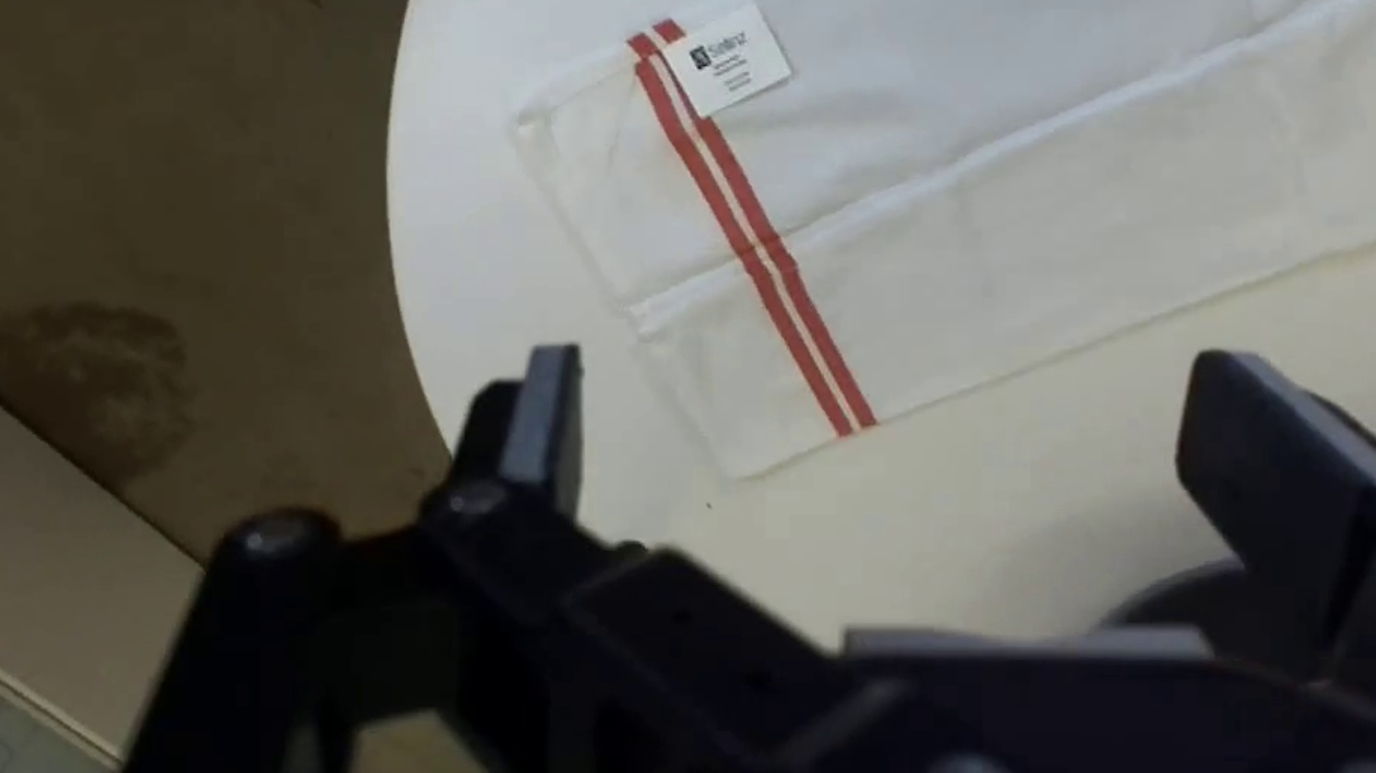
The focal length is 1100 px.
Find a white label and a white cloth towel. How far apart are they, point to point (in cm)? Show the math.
White label: at (725, 60), depth ≈ 54.2 cm
White cloth towel: at (1241, 30), depth ≈ 53.5 cm
Difference across the image ≈ 25.0 cm
Depth difference = 54.2 - 53.5 = 0.7 cm
Straight-line distance = √(difference across the image² + depth difference²) = √(25.0² + 0.7²) = 25.0 cm
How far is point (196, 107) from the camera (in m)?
1.39
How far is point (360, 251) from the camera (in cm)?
149.1
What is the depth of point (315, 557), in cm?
10.3
